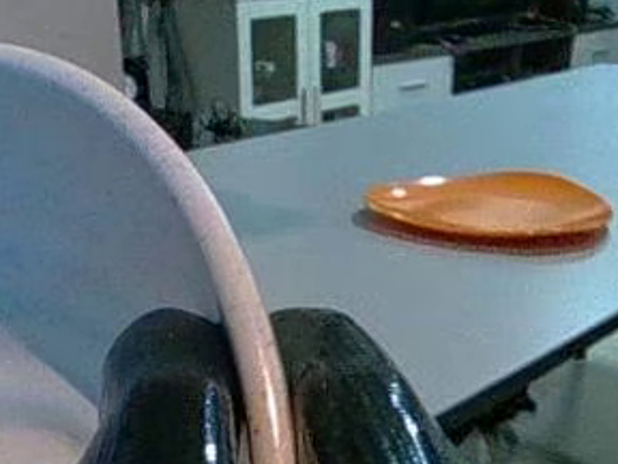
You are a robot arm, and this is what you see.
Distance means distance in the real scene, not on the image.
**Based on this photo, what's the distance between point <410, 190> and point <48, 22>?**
51.9cm.

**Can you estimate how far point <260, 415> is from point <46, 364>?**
8.0cm.

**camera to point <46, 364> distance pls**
14.2cm.

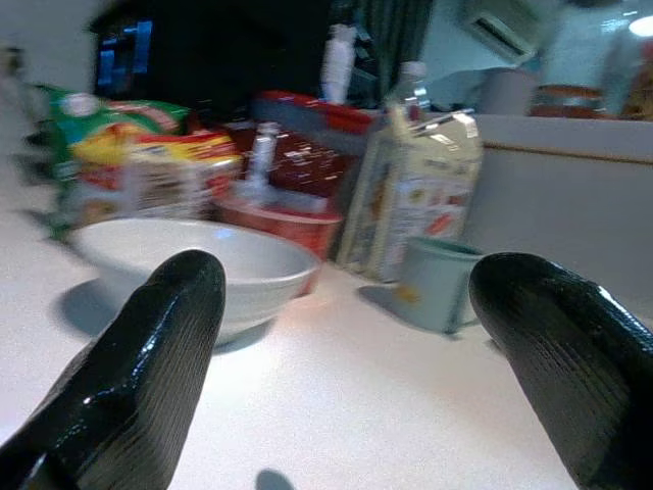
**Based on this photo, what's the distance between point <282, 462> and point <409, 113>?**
49.7cm.

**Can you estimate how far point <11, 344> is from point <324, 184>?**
34.2cm.

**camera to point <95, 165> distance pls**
36.6cm.

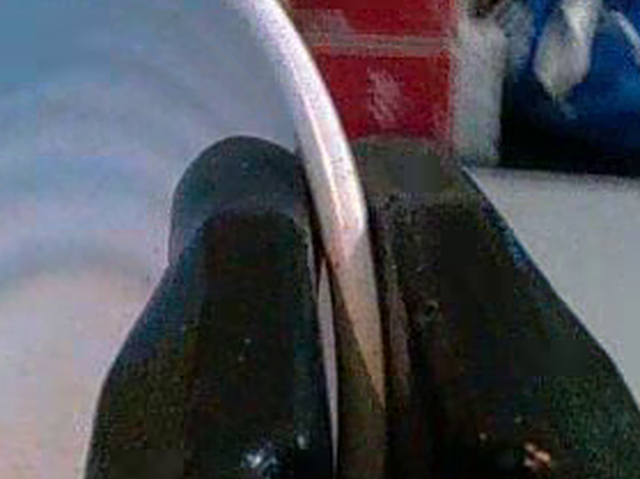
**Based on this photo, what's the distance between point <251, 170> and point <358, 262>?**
1.4cm.

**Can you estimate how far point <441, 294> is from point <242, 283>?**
1.5cm.

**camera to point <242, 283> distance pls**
7.0cm.

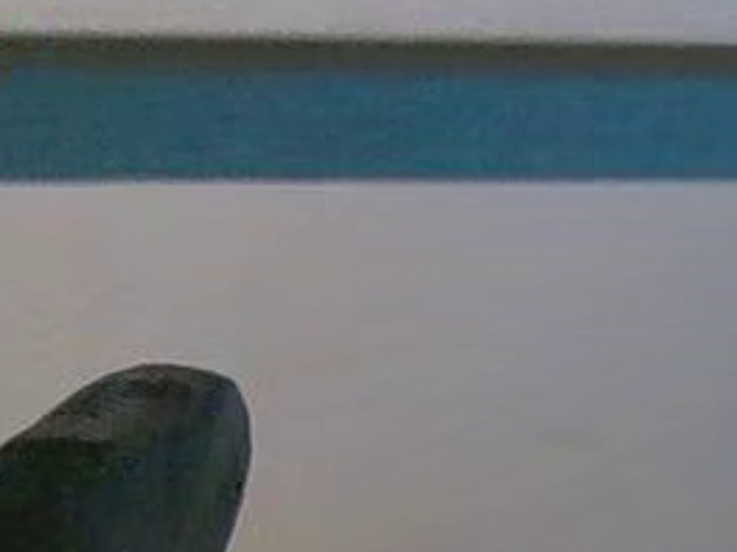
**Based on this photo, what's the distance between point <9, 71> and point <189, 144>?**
4.5cm.

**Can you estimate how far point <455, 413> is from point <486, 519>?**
4.5cm.

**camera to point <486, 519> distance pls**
36.8cm.

